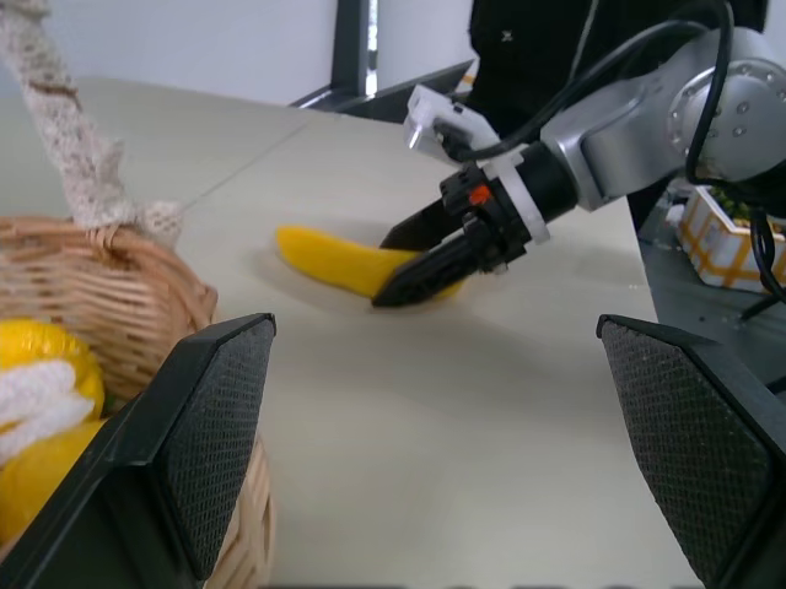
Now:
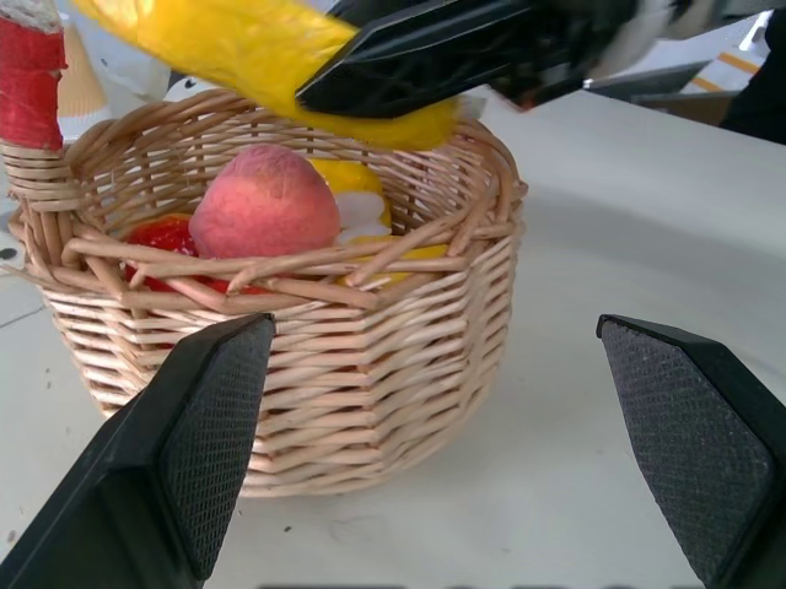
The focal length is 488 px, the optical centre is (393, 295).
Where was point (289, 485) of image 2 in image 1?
out of view
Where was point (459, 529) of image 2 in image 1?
out of view
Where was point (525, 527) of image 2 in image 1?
out of view
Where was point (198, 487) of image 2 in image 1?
on the gripper
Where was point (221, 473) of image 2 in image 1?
on the gripper
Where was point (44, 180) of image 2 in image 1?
out of view
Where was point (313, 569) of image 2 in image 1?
out of view
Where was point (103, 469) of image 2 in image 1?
on the gripper
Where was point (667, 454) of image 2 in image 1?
on the gripper
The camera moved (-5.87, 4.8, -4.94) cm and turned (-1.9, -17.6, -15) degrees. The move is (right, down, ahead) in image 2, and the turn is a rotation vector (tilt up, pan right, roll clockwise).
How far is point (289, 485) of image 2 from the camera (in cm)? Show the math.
Match in image 1: out of view, so can't triangulate
Depth by eye ≈ 16.9 cm
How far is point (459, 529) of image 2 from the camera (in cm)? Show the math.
Match in image 1: out of view, so can't triangulate
Depth by eye ≈ 18.4 cm
